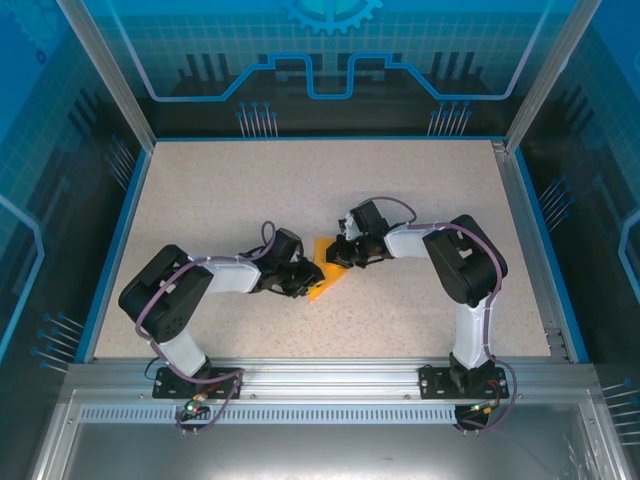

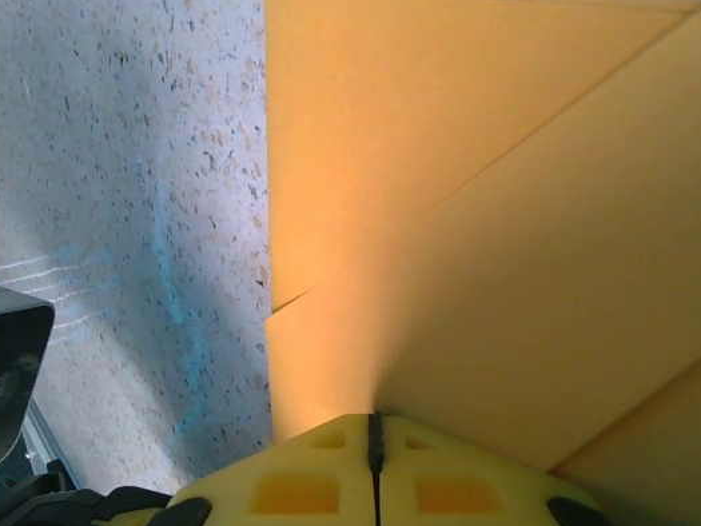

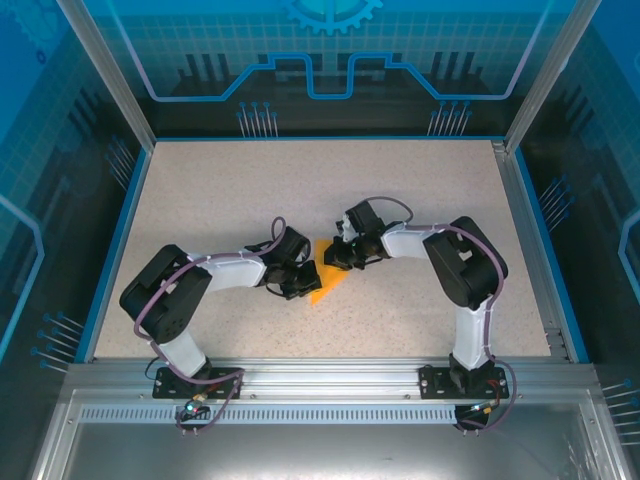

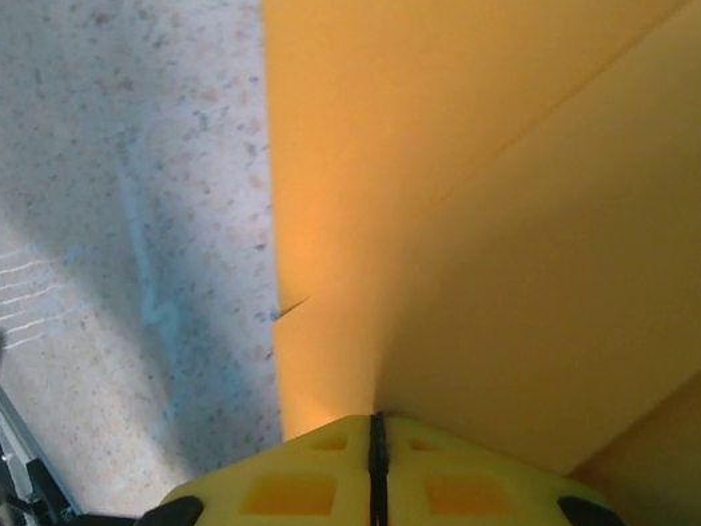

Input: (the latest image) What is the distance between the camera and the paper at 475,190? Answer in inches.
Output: Approximately 2.6 inches.
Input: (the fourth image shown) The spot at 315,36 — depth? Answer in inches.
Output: Approximately 3.1 inches.
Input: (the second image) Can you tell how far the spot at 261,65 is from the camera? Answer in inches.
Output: Approximately 3.7 inches.
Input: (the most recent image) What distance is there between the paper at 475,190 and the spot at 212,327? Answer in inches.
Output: Approximately 3.7 inches.
